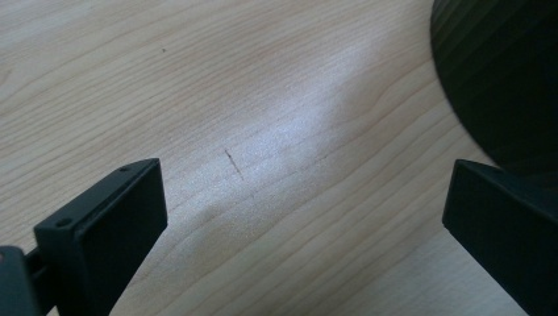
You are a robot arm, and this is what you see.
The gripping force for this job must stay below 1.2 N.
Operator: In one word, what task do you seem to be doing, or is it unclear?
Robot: Unclear
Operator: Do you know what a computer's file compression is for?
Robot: It makes files smaller so they take up less storage and are quicker to send.
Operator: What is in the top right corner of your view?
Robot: A dark, ribbed, curved object
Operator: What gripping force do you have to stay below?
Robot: 1.2 N
Operator: Please report the distance between the lens and pixel (195,50).
Robot: The distance from the camera to pixel (195,50) is 15.6 cm.
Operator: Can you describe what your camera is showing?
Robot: Two dark gripper fingers are spread apart over a pale wood-grain surface with a small dark mark on it, and a dark rounded object is at the upper right.
